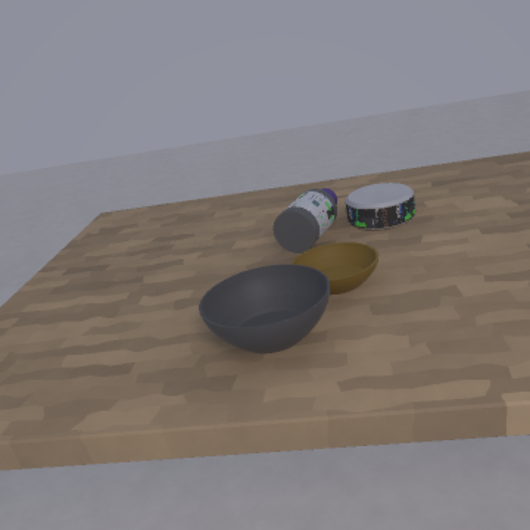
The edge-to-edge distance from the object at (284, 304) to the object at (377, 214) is 0.18 m.
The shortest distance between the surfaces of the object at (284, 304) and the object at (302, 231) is 0.12 m.
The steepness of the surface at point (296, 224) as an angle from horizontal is 90°.
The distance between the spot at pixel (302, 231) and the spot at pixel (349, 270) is 0.09 m.
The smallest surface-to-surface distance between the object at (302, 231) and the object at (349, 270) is 0.04 m.
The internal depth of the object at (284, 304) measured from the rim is 0.04 m.
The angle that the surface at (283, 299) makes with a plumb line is 42°.
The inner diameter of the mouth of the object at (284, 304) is 0.11 m.
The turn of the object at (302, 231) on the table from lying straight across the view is 64°.
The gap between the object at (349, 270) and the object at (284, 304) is 0.01 m.
